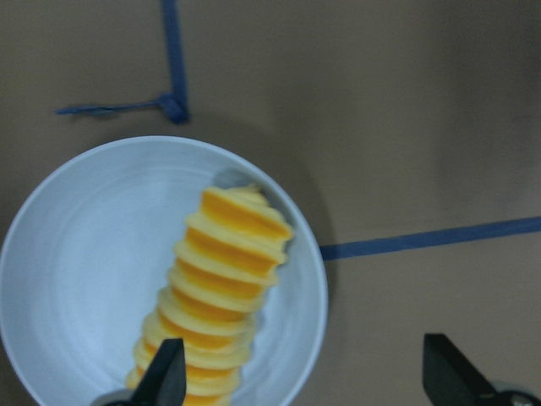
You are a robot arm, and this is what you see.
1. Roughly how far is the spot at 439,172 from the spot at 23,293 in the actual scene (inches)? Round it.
11 inches
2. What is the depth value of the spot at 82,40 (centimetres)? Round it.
25 centimetres
